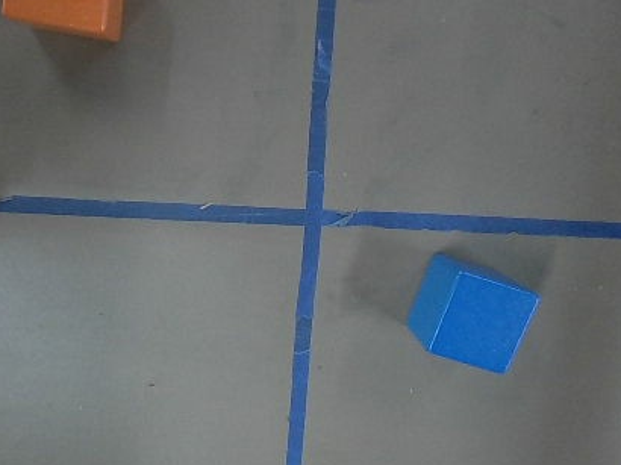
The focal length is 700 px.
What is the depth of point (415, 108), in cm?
40.1
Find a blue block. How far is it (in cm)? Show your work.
Position in the image: (473, 312)
Opposite edges: (415, 294), (522, 336)
Size in the image = √((522 - 415)² + (336 - 294)²) = 115 px
Physical size ≈ 6.7 cm
Depth = focal length · physical size / size in the image = 700 · 6.7 / 115 = 40.8 cm
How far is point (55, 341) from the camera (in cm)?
43.1
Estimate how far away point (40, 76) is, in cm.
38.8
